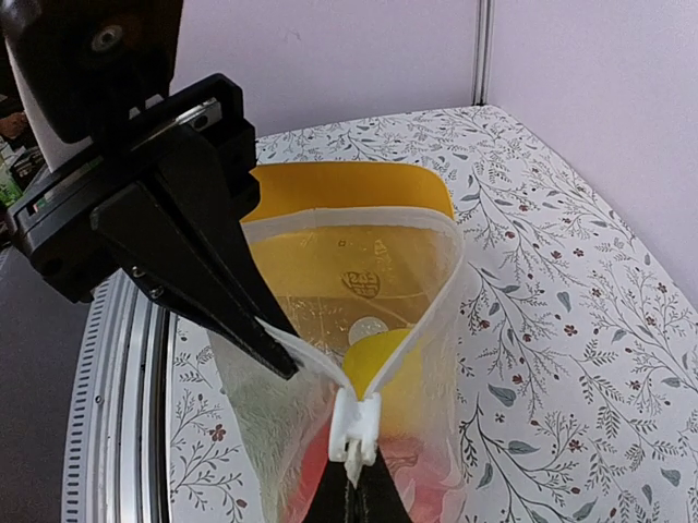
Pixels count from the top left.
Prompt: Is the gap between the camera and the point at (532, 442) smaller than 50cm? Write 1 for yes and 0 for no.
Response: 1

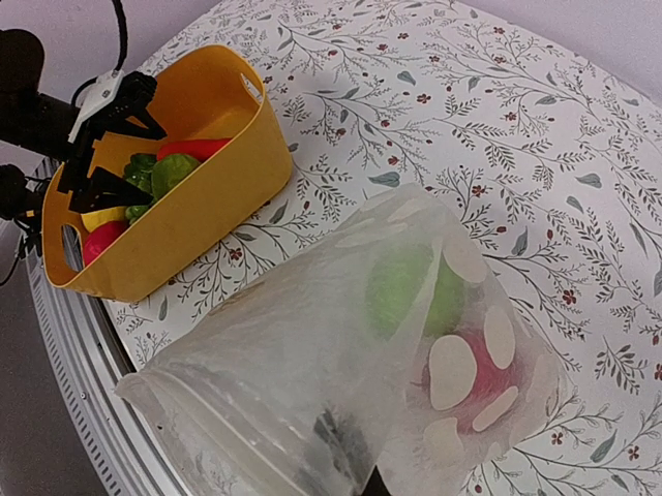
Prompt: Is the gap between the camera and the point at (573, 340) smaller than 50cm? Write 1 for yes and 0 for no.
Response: 1

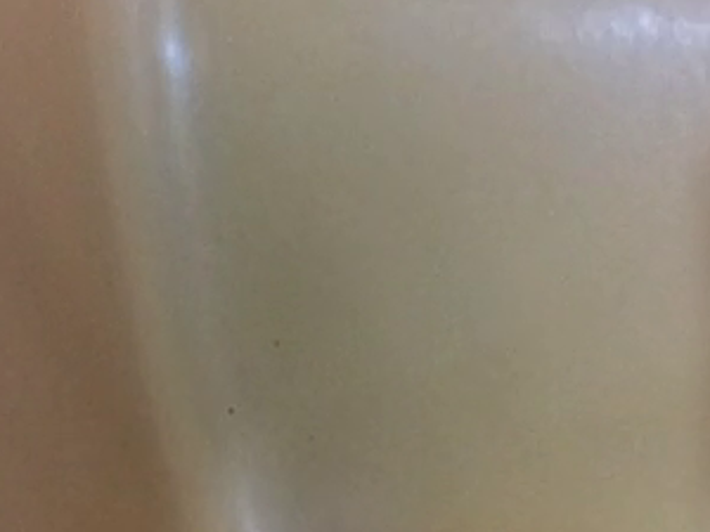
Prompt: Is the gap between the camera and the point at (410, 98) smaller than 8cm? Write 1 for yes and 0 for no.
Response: 0

